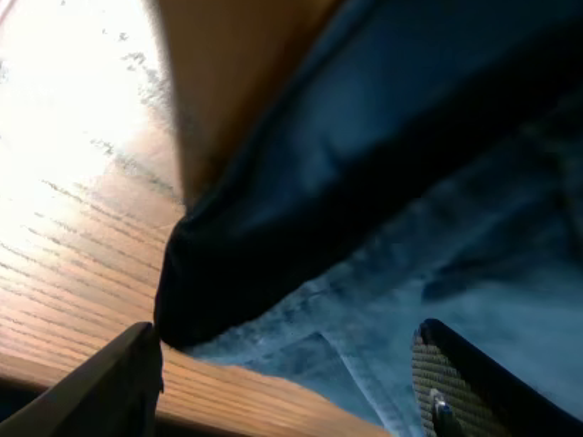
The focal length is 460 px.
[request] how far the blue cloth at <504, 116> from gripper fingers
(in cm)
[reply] around 6.4 cm
